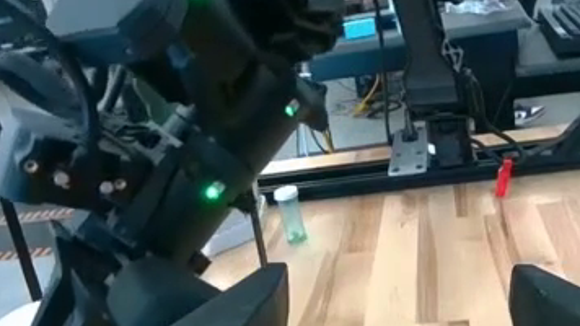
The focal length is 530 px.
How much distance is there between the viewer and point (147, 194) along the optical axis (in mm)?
270

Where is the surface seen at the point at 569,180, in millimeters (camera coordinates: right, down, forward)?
(333, 20, 593)

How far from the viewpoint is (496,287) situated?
1.441ft

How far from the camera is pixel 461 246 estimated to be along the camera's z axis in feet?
1.693

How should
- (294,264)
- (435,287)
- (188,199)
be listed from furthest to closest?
(294,264)
(435,287)
(188,199)

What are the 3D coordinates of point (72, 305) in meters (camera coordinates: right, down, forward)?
(-0.114, 0.076, 0.289)

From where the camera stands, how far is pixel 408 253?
1.732 feet

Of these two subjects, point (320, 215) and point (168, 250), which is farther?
point (320, 215)

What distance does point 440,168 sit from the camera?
2.203ft

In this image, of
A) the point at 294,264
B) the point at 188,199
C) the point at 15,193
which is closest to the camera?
the point at 15,193

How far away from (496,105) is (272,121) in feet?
2.484

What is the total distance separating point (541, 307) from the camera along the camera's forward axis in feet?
0.279

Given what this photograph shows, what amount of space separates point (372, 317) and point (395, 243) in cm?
12.6

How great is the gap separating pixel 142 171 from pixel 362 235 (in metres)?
0.364

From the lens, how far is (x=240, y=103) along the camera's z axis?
0.270 metres

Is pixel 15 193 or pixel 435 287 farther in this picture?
pixel 435 287

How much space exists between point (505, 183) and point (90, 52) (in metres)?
0.512

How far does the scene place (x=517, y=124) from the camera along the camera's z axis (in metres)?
0.920

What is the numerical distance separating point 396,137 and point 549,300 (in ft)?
2.278

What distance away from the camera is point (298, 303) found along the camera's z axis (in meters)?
0.493

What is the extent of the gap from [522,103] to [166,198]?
0.821 metres

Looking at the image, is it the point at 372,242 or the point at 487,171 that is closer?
the point at 372,242

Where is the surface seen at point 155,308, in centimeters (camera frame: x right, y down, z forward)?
(-5.3, 5.8, 21.5)
